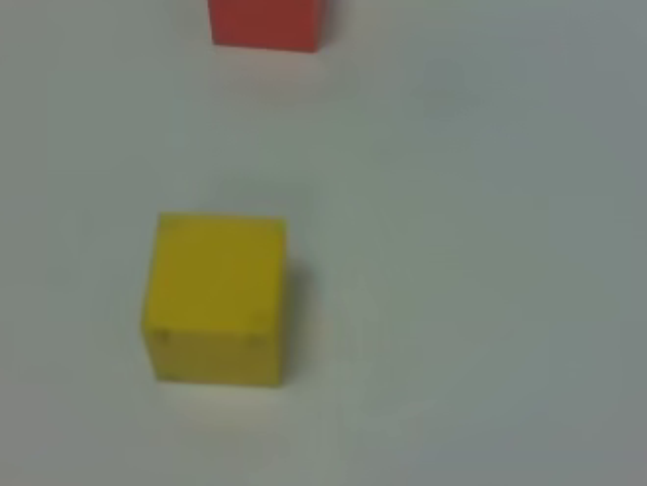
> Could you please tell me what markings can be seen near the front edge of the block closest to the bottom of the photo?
Small dark spots or smudges
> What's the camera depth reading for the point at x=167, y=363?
about 37.9 cm
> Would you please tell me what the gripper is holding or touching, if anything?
Nothing visible; no gripper in view
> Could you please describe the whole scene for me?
A yellow cube sits on a plain, pale grey surface, left of centre. Part of a red block is visible at the top edge, cut off by the frame. The image is somewhat blurry, and the rest of the surface looks empty.
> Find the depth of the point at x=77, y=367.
about 39.5 cm
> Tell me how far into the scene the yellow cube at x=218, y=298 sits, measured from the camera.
about 36.3 cm
